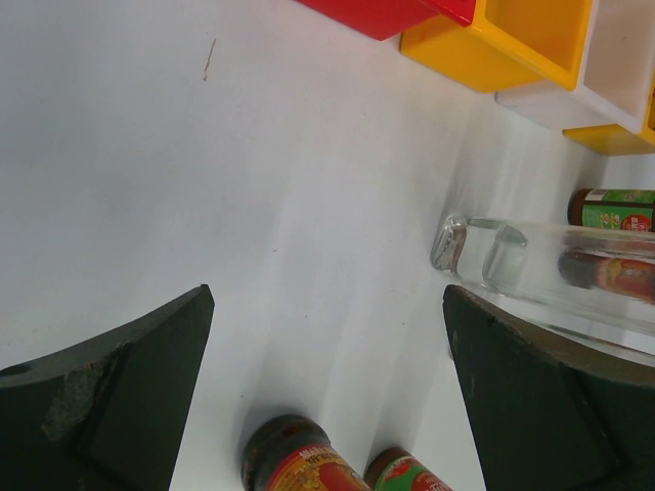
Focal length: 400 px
Input: Depth of pixel x=495, y=199 from the viewer? [m]
Output: Pixel x=495, y=199 sits about 0.387 m away.
Input: I'm wondering how far pixel x=406, y=452 is from pixel x=487, y=49. [m]
Output: About 0.334 m, straight-line.
Input: How far does the camera sit from pixel x=241, y=109? [m]
Output: Maybe 0.247 m.
